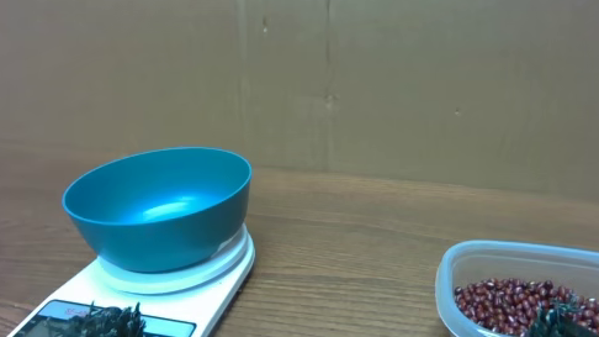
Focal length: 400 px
fingertips—the scale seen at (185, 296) distance? Tell me briefly.
It measures 0.289 m.
By how much should the gripper move forward to bring its tips level with the bowl seen at (155, 206)? Tell me briefly.
0.317 m more.
Compared with the jaws, is the bowl seen at (155, 206) on the left or the right? Tell me briefly.
Left, I think.
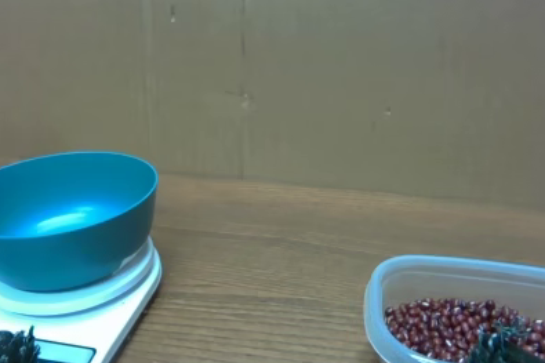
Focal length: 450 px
fingertips—the bowl seen at (51, 218) distance? Tell me briefly.
It measures 0.400 m.
By how much should the gripper move forward to bring its tips level with the scale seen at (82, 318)? Tell me briefly.
0.201 m more.
Compared with the jaws, is the scale on the left or the right? Tell me briefly.
Left, I think.
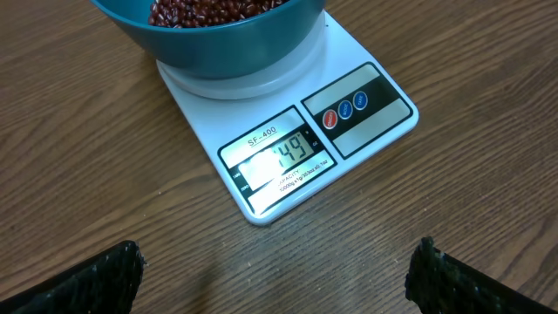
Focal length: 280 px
fingertips—the display seen at (275, 160) distance? Tell me briefly.
It measures 0.112 m.
By how much should the gripper move forward to bring its tips level with the bowl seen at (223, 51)? Tell me briefly.
0.099 m more.
Compared with the jaws, is the bowl on the left or the right? Tell me briefly.
Left, I think.
